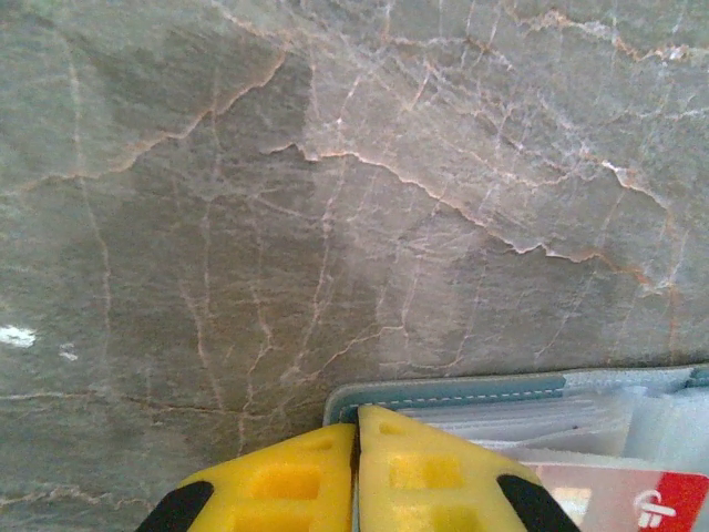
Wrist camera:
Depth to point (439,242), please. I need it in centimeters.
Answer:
approx. 8.7cm
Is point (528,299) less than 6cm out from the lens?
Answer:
nope
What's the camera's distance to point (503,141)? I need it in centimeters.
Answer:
approx. 8.4cm
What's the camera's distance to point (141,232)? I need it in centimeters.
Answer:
approx. 7.1cm
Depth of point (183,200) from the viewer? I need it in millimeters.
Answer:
approx. 72mm
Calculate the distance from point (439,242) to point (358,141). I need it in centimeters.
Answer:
approx. 2.6cm
